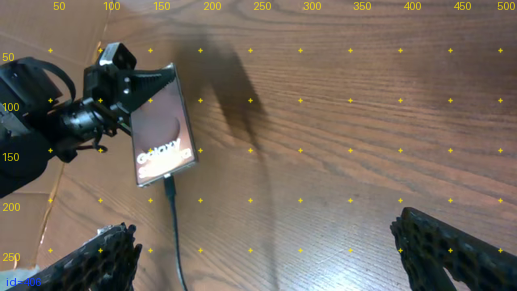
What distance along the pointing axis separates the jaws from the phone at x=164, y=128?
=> 21.9 cm
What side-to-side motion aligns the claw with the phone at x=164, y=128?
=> 11.1 cm to the left
